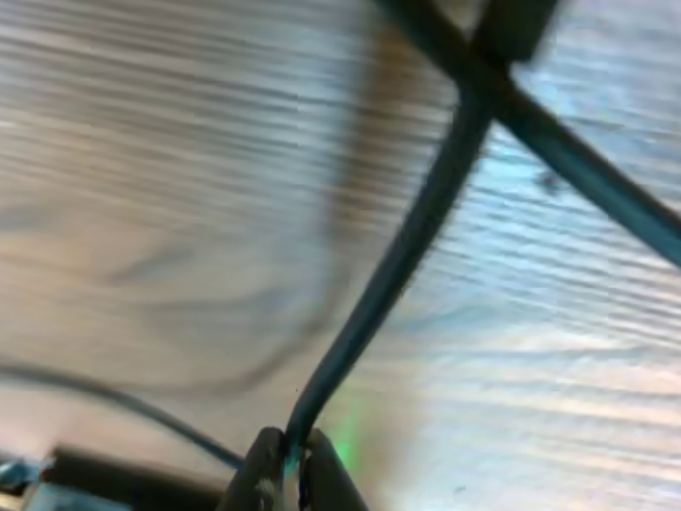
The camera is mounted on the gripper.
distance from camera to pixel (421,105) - 7 centimeters
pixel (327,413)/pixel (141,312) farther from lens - Pixel (327,413)
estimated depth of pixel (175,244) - 11 centimeters
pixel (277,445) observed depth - 8 centimeters
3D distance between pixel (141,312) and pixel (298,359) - 4 centimeters
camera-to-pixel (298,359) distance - 13 centimeters
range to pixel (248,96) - 8 centimeters
